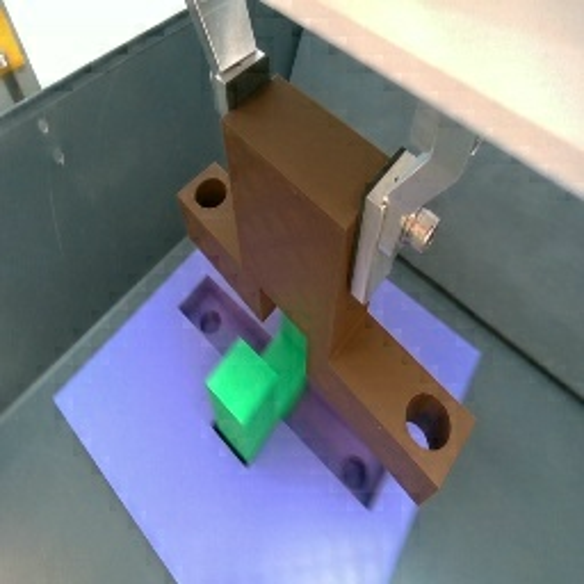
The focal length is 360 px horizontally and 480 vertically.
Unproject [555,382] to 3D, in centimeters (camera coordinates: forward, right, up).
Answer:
(33.3, 25.5, -6.4)

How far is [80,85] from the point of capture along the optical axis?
0.922 feet

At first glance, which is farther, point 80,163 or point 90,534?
point 80,163

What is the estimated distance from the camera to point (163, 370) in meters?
0.265

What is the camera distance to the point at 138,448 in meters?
0.239

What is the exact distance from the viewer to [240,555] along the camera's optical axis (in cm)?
21.4

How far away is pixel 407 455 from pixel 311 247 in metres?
0.080

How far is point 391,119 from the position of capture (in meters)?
0.378

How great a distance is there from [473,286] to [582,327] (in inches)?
3.59

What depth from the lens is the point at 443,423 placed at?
6.34 inches

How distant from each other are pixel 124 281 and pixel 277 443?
21.0cm

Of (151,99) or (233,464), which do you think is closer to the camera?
(233,464)

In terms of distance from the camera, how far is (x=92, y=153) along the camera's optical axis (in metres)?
0.300

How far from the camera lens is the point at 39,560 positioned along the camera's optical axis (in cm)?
25.5

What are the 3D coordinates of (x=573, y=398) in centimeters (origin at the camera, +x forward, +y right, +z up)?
(32.7, 26.7, -7.4)

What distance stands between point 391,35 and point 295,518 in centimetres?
21.2

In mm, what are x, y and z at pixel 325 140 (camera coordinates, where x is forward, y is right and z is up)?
(126, 14, 40)

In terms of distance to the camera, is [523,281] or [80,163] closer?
[80,163]

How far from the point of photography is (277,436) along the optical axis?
0.247 metres

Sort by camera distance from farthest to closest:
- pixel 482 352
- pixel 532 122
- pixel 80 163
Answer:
pixel 482 352, pixel 80 163, pixel 532 122

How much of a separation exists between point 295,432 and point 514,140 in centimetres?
23.2

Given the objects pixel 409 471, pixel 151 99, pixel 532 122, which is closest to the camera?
pixel 532 122

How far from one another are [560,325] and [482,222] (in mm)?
97
